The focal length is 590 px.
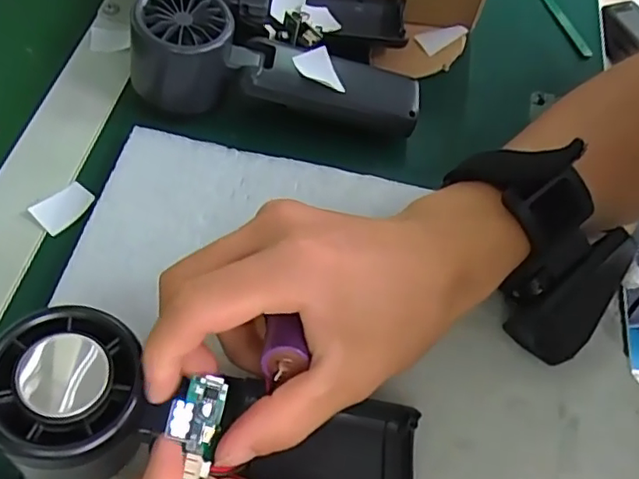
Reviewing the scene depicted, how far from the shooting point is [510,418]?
267 millimetres

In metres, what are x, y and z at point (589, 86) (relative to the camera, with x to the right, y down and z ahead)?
(0.143, -0.081, 0.324)

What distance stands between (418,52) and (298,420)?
0.28 metres

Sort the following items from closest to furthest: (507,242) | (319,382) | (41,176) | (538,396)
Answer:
(319,382) < (507,242) < (538,396) < (41,176)

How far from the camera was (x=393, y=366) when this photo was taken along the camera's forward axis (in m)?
0.22

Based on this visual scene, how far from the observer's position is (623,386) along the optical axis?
28.0cm

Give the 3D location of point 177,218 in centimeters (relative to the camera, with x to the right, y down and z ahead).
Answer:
(-7.3, -1.1, 30.2)

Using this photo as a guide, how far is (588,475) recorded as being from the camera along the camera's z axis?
0.26 meters

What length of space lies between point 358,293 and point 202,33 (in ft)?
0.61

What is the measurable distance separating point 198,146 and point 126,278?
0.09 meters

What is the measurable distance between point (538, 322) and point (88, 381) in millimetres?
188

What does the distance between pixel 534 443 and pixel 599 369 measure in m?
0.05

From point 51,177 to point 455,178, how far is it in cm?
21.3

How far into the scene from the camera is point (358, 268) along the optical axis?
0.657 feet

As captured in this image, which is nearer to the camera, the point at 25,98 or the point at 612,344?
the point at 612,344

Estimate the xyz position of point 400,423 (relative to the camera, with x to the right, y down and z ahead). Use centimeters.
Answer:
(3.4, 7.7, 25.0)

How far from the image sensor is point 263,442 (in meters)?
0.20

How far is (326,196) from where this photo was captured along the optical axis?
1.034 ft

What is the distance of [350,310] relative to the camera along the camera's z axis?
0.651 ft

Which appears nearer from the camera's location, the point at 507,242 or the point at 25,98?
the point at 507,242

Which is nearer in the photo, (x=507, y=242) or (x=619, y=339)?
(x=507, y=242)

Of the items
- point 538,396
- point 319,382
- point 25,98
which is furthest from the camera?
point 25,98

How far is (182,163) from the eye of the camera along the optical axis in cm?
31.8
